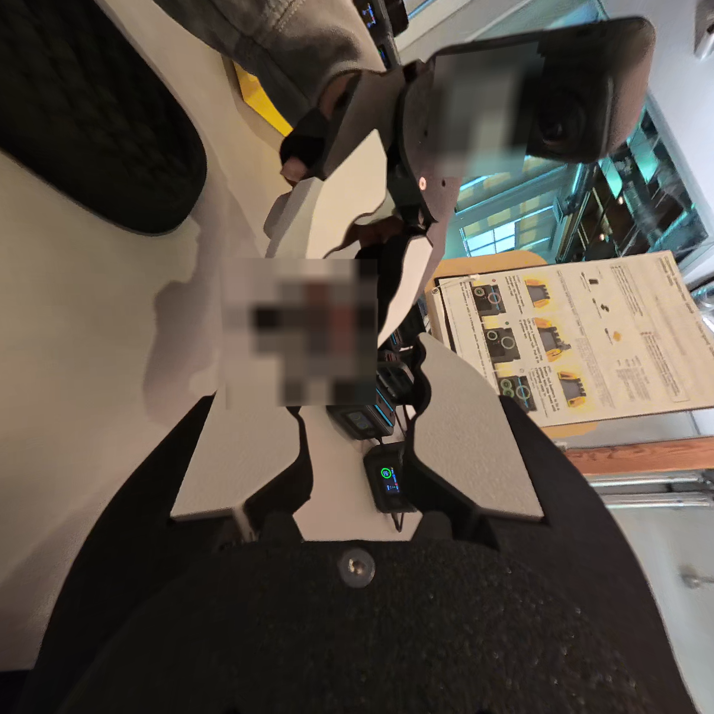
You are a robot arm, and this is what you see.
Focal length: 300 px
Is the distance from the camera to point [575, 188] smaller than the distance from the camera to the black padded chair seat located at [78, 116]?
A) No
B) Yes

A) No

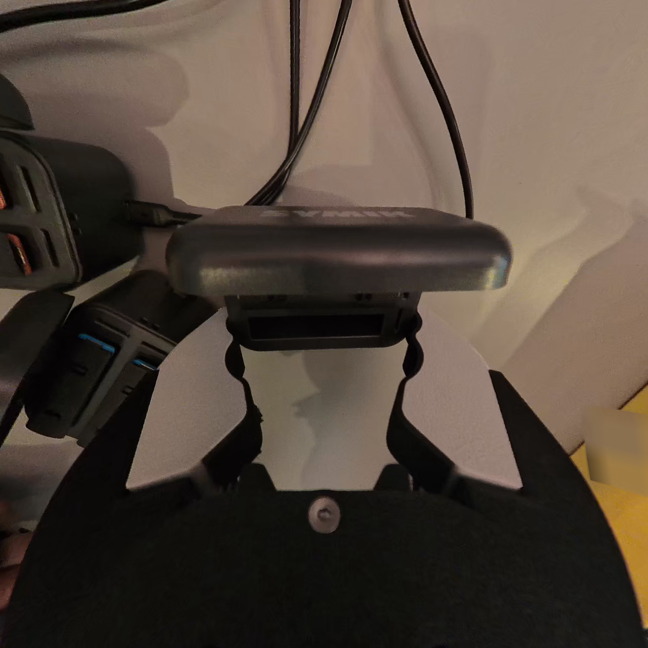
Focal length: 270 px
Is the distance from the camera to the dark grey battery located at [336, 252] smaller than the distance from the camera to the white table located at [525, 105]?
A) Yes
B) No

A) Yes

